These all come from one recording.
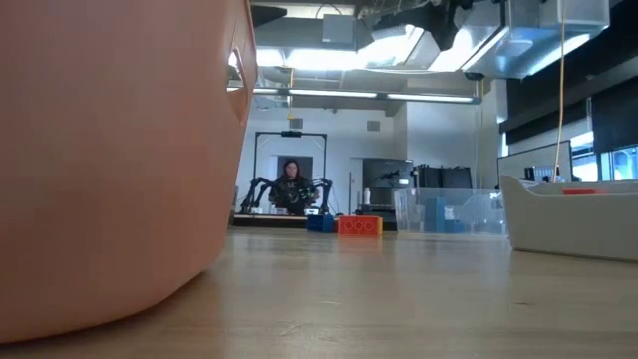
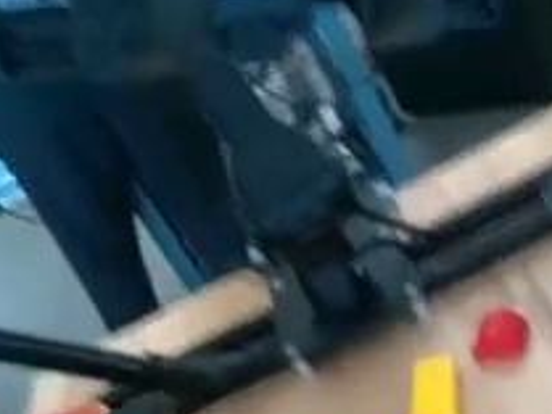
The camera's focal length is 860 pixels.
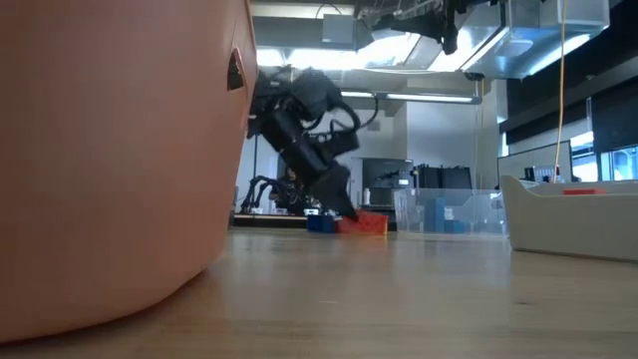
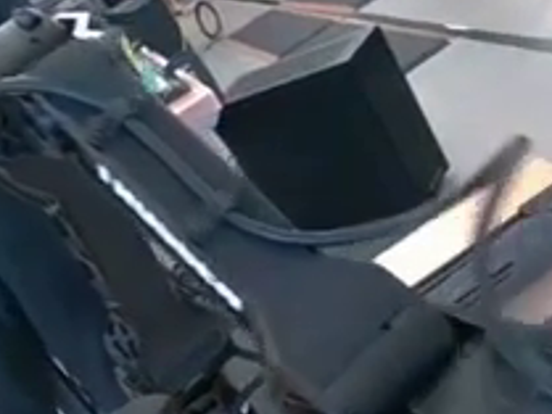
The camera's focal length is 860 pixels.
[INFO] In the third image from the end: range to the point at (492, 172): 30.8 in
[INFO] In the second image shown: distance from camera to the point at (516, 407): 21.1 in
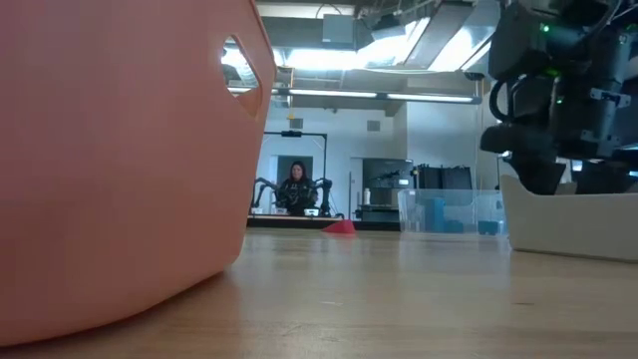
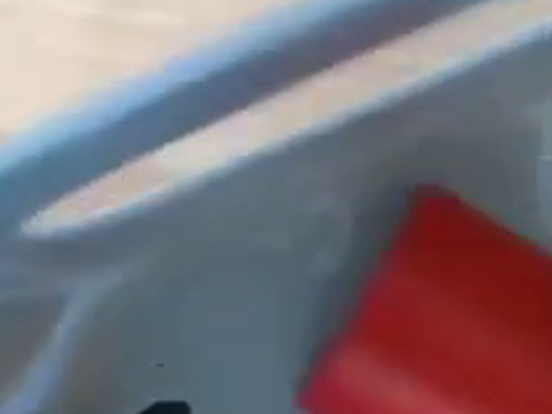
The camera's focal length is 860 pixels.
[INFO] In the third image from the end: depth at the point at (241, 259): 13.6 in
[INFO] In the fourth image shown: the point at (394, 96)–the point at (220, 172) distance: 90.8 in
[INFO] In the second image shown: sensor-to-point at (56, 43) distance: 11.9 in
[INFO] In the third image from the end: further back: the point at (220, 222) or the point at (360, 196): the point at (360, 196)
